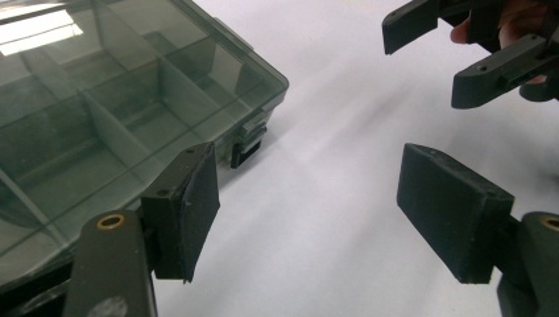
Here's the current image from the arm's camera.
i need the depth for point (481, 267)
A rough figure will do. Use a full sentence.
The estimated depth of point (481, 267) from the camera is 7 centimetres.

how far away is point (442, 206) from the camera in this shot
A rough figure will do. Use a full sentence.
In camera coordinates, point (442, 206) has a depth of 8 centimetres.

I'd like the distance from the camera to point (45, 173). A rough figure will do. Use a full sentence.
Looking through the camera, point (45, 173) is about 16 centimetres away.

